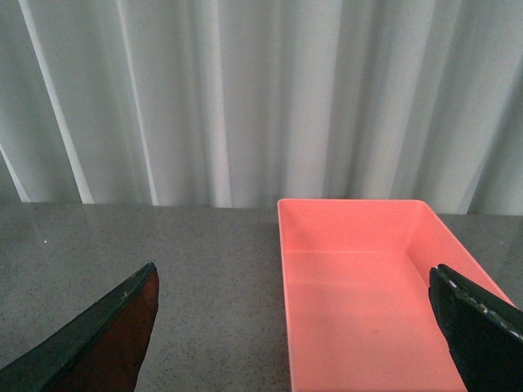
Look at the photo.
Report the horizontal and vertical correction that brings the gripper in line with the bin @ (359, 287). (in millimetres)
right by 145, down by 302
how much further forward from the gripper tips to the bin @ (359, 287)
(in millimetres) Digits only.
296
